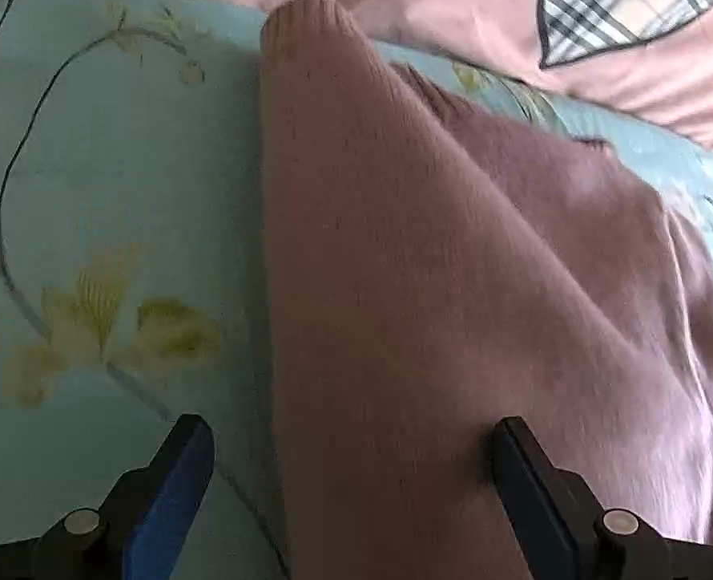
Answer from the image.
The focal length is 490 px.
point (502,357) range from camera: 5 in.
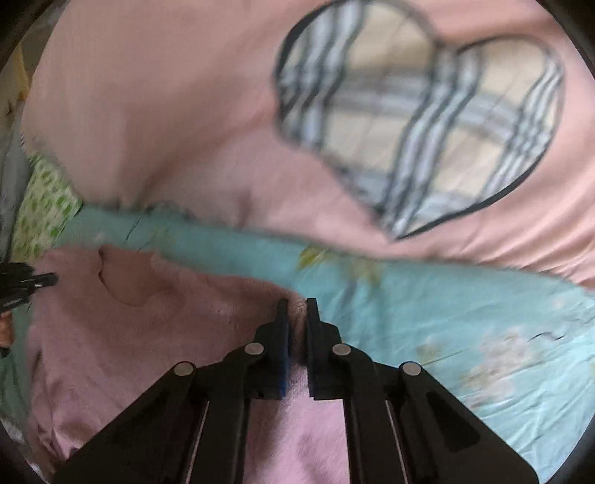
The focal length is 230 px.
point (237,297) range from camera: 5 in.
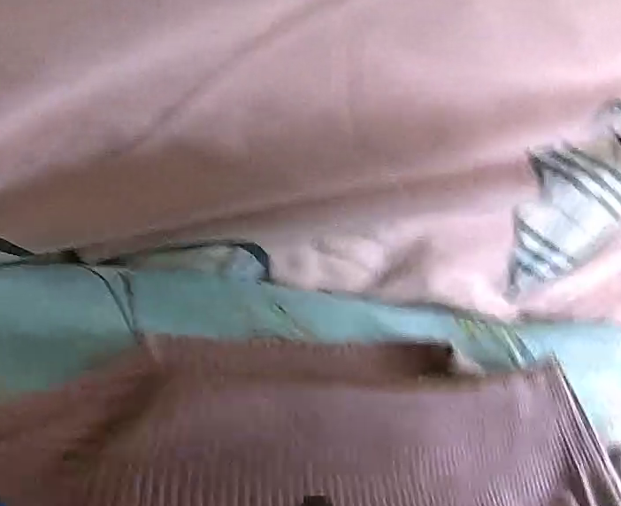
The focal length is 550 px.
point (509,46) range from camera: 10 in.
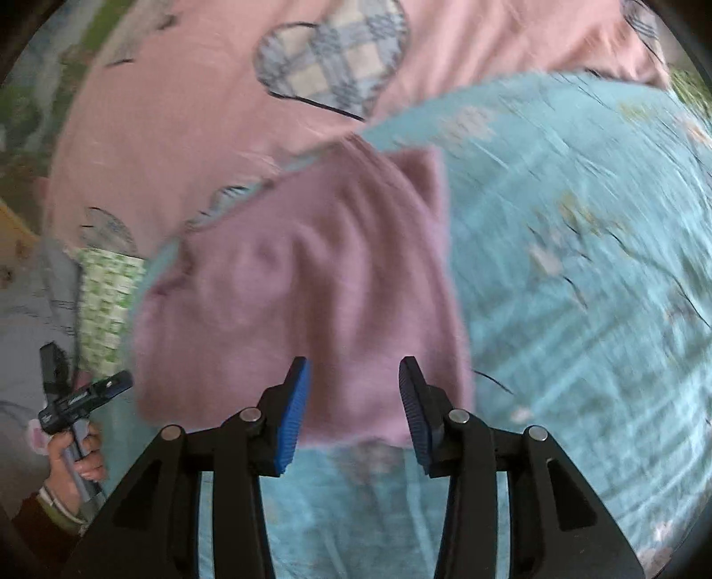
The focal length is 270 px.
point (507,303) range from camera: 7 in.
